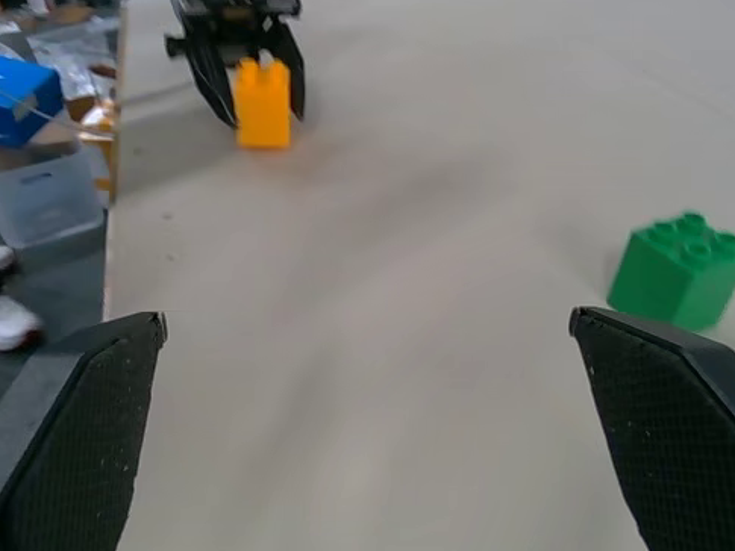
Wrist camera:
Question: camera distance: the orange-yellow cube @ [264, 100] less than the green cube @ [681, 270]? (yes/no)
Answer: No

